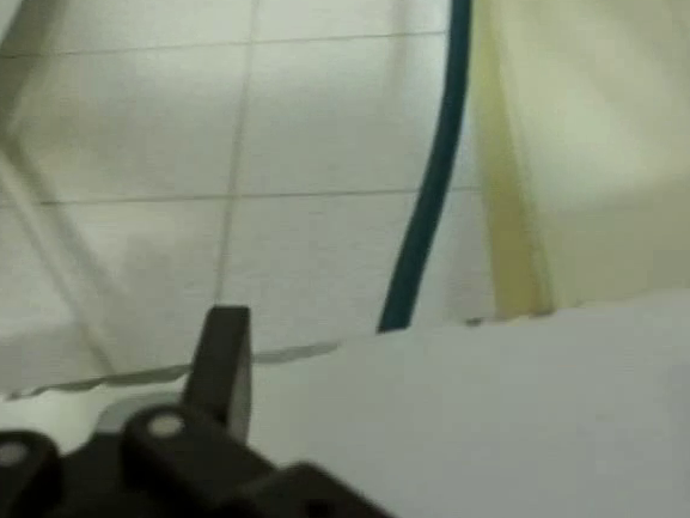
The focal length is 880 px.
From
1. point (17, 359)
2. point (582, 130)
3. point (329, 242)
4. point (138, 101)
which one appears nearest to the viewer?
point (17, 359)

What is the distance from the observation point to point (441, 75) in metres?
0.431

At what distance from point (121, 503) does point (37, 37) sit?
417 millimetres

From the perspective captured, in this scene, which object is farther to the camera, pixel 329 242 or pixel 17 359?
pixel 329 242

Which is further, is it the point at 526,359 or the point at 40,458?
the point at 526,359

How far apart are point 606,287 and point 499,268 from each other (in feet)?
0.136

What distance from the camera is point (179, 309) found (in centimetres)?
35.4

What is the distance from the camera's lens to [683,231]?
0.357 m

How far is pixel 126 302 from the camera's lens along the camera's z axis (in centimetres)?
35.7

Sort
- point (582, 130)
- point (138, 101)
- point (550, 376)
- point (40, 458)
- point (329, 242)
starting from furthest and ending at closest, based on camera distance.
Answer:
point (138, 101) > point (582, 130) > point (329, 242) > point (550, 376) > point (40, 458)

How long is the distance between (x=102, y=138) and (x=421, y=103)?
0.155 m

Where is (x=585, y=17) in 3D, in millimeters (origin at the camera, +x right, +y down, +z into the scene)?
(124, -125, 455)

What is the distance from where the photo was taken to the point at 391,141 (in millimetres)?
407

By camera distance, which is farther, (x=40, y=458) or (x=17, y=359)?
(x=17, y=359)

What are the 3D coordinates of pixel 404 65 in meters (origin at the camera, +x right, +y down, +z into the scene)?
(0.030, -0.097, 0.439)

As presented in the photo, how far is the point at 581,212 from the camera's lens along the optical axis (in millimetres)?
369

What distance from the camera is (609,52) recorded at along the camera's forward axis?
43.5 cm

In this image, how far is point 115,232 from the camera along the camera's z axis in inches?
15.05

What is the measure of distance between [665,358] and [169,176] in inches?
10.76

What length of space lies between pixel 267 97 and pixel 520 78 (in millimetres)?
124

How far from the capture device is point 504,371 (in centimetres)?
18.3

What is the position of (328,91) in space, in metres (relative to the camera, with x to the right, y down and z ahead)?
(-0.008, -0.083, 0.431)

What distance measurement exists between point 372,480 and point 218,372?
0.053 meters
